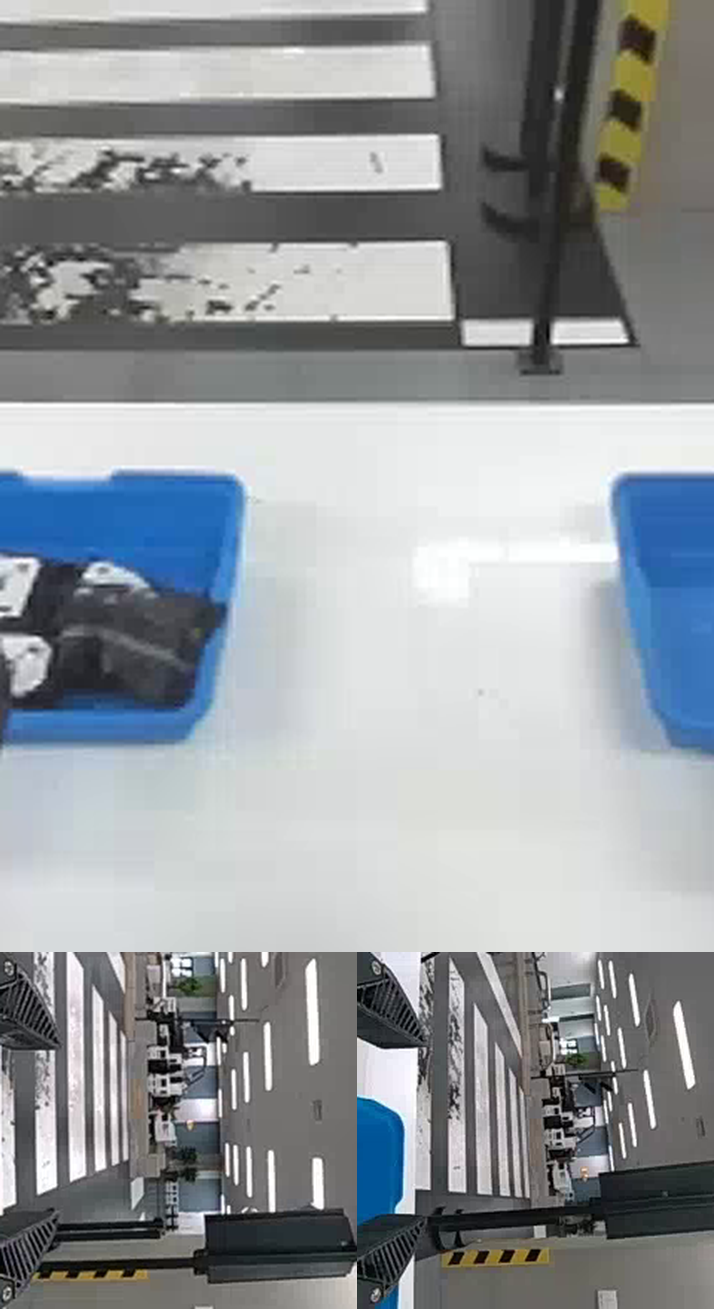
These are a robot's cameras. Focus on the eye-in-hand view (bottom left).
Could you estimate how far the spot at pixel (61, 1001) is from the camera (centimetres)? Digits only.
313
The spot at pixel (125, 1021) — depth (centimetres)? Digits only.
651
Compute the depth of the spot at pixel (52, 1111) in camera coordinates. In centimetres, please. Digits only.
291
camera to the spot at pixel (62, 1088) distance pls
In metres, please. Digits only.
3.16
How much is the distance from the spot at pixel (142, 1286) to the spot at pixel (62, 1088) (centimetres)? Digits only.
178
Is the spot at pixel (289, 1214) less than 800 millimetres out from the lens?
no
